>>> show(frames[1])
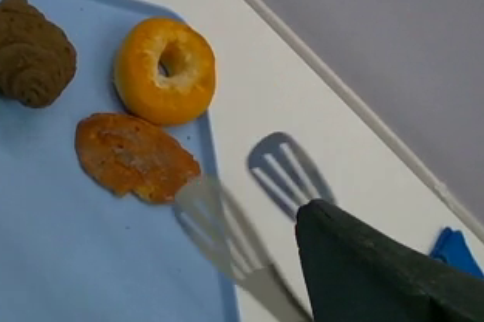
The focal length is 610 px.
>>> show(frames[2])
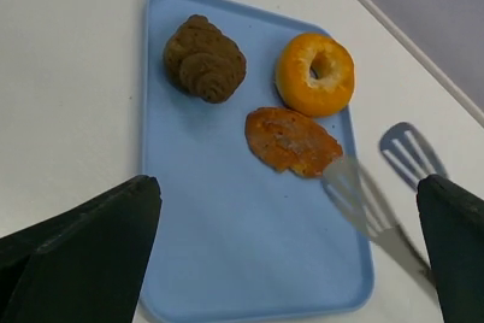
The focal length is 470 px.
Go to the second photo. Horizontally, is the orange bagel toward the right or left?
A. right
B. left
A
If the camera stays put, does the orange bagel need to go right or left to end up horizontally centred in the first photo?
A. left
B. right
B
